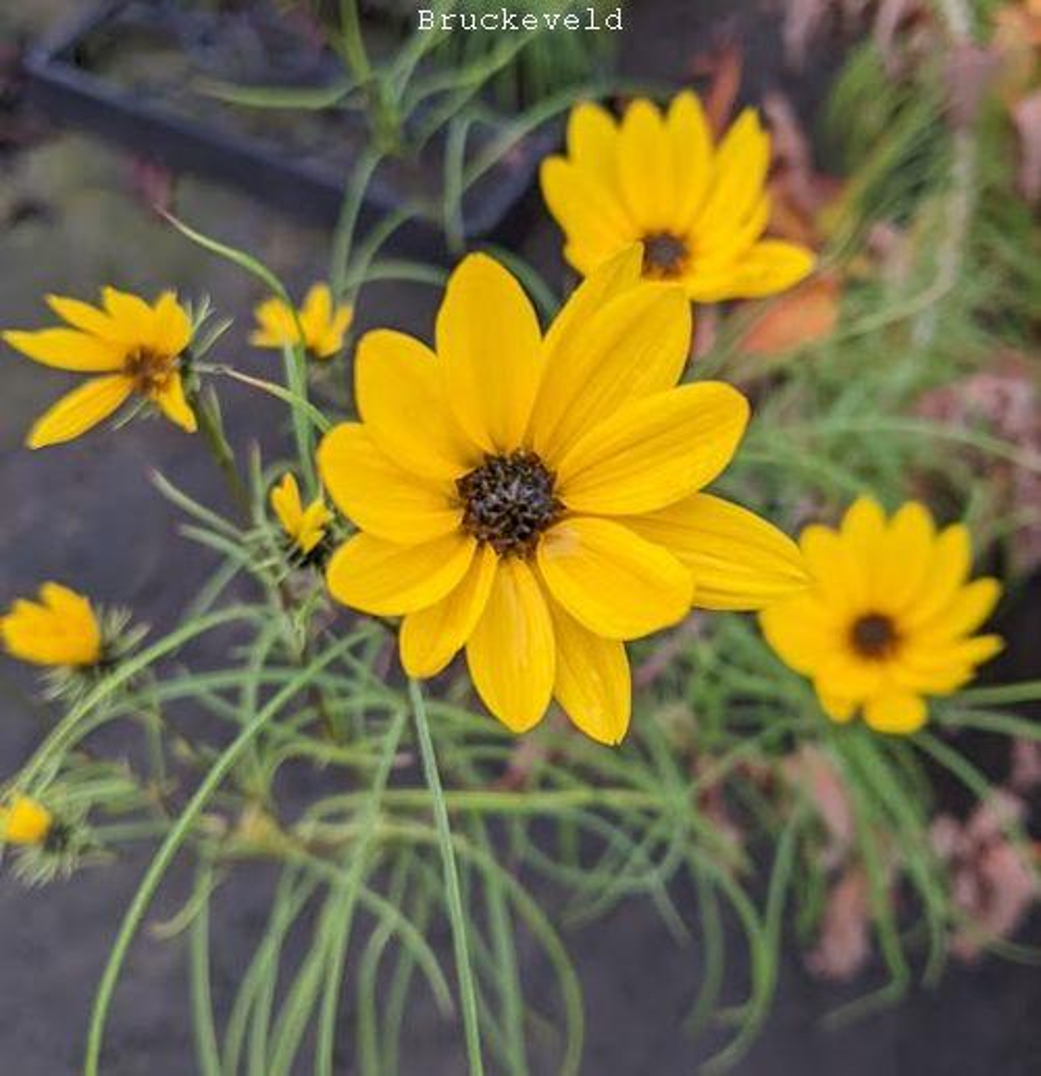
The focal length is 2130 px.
Query: What does the yellow flower near (544, 492) measure across? Use mm.
Result: 54
Query: Is the flower disc florets near (509, 502)'s width under 30 mm? True or false?
Result: True.
Query: How far should the jaws open to grab the yellow flower petal near (490, 352)? Use mm.
Result: 11
Query: Say the depth of the yellow flower near (544, 492). Use mm.
Result: 243
Query: What's the depth of the flower disc florets near (509, 502) in this frame? Use mm.
Result: 242
